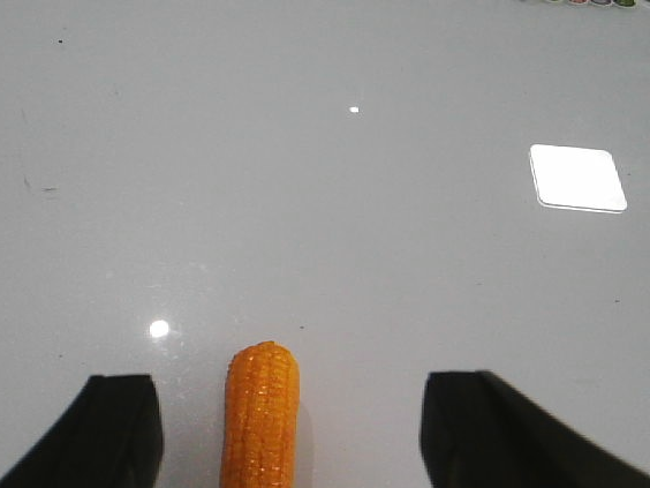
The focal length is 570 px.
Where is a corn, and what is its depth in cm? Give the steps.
Pixel: (262, 387)
Endpoints: (224, 446), (294, 450)
Span in pixels = √((294 - 224)² + (450 - 446)²) = 70 px
Actual span ≈ 3.8 cm
Distance = focal length · actual span / span in pixels = 570 · 3.8 / 70 = 30.9 cm
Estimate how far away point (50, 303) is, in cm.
40.4
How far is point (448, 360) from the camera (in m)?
0.38
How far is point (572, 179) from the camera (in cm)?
49.0
